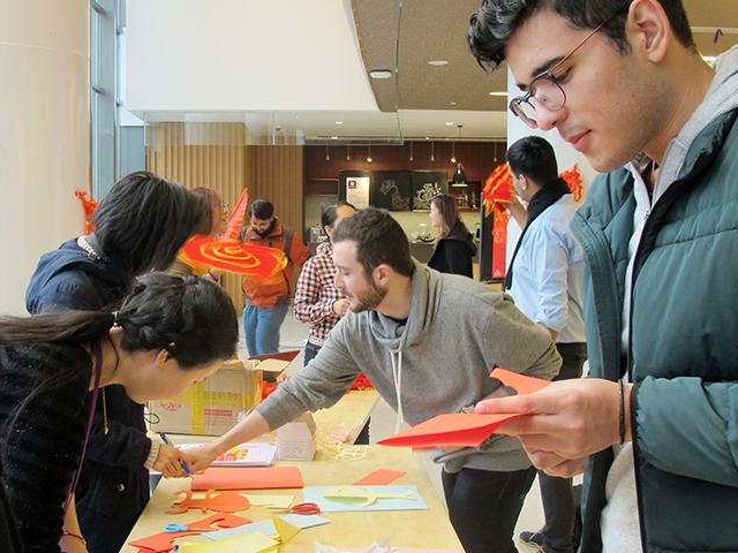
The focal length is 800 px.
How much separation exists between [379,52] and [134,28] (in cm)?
423

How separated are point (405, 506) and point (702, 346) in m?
1.46

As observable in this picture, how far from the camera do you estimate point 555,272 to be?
12.4 feet

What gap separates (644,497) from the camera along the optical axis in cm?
105

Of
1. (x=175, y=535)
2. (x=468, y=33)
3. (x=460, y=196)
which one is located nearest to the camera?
(x=468, y=33)

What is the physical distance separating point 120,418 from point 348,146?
14.5 metres

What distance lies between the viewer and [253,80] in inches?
377

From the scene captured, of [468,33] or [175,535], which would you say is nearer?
[468,33]

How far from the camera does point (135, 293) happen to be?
2049mm

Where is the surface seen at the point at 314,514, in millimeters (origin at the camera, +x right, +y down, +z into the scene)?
(-154, 665, 2237)

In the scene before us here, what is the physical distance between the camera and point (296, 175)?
16348 mm

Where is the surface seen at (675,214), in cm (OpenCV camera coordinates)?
(39, -8, 106)

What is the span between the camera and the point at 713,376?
3.21ft

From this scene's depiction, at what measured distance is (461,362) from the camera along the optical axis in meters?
2.48

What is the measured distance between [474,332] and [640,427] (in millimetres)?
1462

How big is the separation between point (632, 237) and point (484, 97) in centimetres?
901

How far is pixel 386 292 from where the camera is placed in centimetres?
251

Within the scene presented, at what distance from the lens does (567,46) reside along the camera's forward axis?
1138 millimetres

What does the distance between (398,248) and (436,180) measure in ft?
47.5

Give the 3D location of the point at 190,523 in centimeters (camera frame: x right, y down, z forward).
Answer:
(-48, 67, 215)

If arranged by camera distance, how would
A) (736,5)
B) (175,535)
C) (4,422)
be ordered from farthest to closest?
(736,5), (175,535), (4,422)

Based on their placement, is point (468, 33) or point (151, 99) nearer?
point (468, 33)
